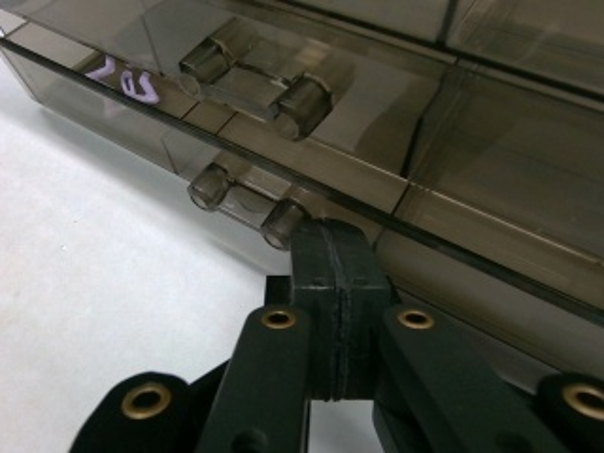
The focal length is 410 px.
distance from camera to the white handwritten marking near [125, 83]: 105 mm
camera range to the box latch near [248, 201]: 99 mm
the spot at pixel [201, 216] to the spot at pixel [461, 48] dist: 94 mm
